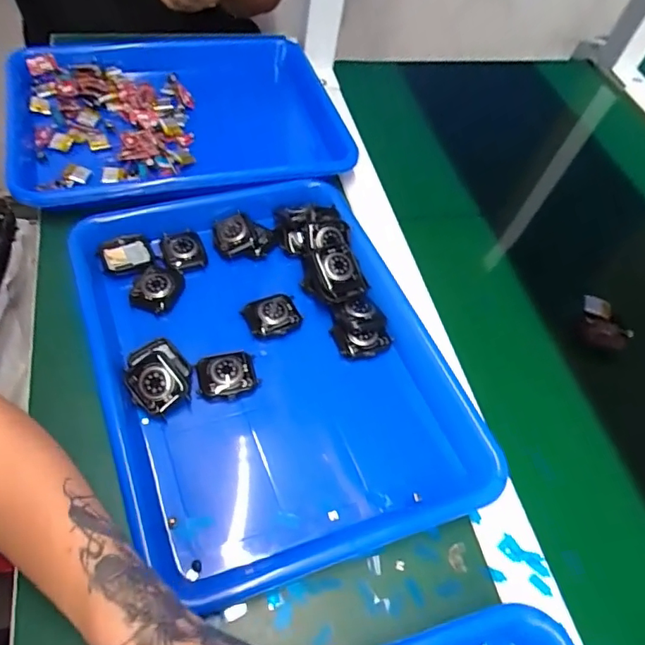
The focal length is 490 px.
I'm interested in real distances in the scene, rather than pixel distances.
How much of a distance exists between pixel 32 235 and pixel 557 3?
1295 millimetres

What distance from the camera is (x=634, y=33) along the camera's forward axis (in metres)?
0.721

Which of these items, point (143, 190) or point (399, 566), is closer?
point (399, 566)

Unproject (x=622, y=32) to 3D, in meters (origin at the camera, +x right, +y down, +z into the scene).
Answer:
(0.383, -0.369, 0.744)

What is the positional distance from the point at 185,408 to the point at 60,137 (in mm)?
329

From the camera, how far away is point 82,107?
53.4 centimetres

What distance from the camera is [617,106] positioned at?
786 millimetres

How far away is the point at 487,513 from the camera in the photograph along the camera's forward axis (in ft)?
1.127

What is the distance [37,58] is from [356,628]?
2.110 feet

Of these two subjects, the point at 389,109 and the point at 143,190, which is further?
the point at 389,109

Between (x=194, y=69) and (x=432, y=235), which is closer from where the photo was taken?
(x=194, y=69)

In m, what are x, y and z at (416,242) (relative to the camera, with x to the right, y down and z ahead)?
(0.191, -0.160, 1.093)

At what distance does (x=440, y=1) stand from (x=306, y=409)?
3.977 ft

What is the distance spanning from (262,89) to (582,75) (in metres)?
0.463

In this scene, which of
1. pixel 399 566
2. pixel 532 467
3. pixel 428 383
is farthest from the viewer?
pixel 532 467

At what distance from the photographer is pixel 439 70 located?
0.757 meters

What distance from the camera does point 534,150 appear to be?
3.002ft

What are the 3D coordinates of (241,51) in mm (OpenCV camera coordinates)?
(-101, -315, 619)

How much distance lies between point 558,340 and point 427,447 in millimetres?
845

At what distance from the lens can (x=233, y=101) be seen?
650 millimetres

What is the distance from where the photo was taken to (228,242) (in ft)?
1.451

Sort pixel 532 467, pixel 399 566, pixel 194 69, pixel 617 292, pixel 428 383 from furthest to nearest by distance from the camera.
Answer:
pixel 532 467 → pixel 617 292 → pixel 194 69 → pixel 428 383 → pixel 399 566

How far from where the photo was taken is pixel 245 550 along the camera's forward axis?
298 millimetres
